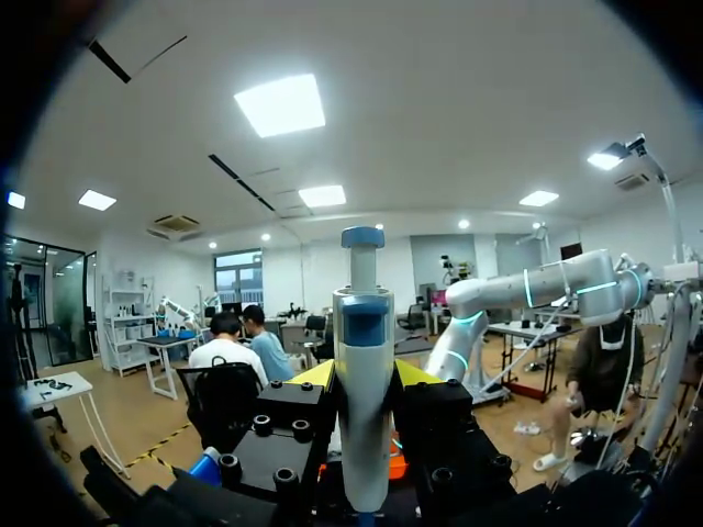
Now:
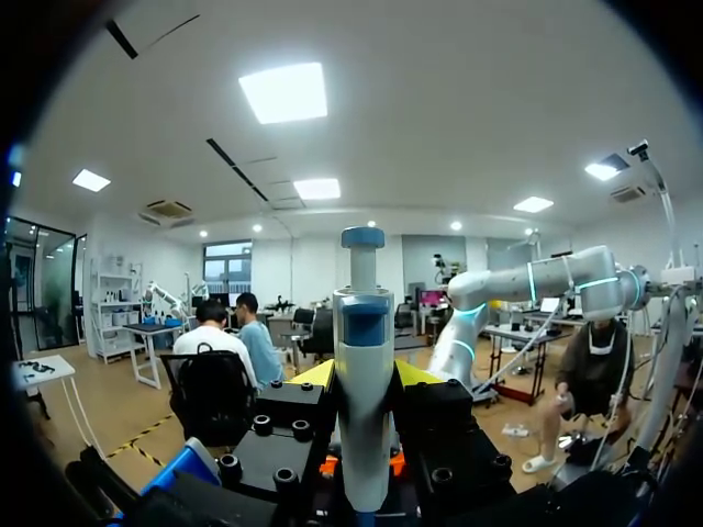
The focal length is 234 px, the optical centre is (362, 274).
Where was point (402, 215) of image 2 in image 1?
[409, 217]
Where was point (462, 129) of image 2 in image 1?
[461, 128]
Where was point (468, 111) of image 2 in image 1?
[465, 110]
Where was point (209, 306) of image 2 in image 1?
[222, 319]
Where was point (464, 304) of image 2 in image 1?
[460, 313]
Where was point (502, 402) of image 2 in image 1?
[514, 400]
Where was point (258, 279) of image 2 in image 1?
[269, 287]
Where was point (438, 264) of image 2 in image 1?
[446, 265]
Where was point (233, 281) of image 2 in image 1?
[245, 289]
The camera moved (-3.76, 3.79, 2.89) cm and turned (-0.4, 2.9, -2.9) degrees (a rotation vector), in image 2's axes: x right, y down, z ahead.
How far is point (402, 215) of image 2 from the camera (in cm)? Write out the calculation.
In image 1: (409, 217)
Lens distortion: small
Corrected for the turn = (409, 217) rotated by (0.4, -2.9, 2.9) degrees = (400, 218)
Disparity in y = 218 − 215 = 3 px, too small to triangulate
Depth ≈ 414.9 cm
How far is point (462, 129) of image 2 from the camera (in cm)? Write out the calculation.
In image 1: (461, 128)
Lens distortion: too large to triangulate
Depth ≈ 173.7 cm
